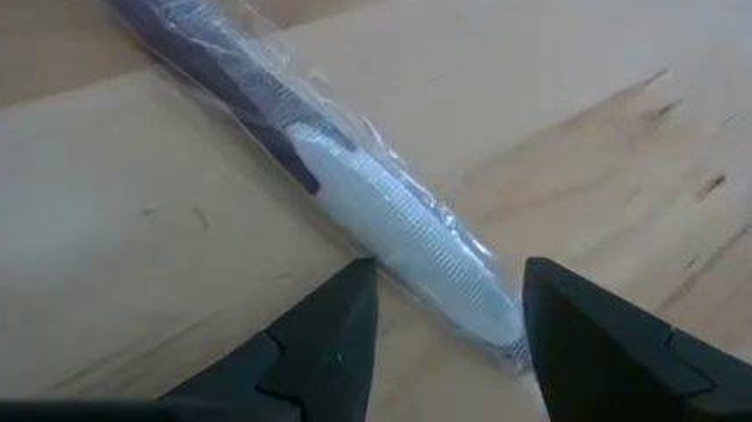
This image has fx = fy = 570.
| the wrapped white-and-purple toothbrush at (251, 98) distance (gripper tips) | 0.051 metres. |
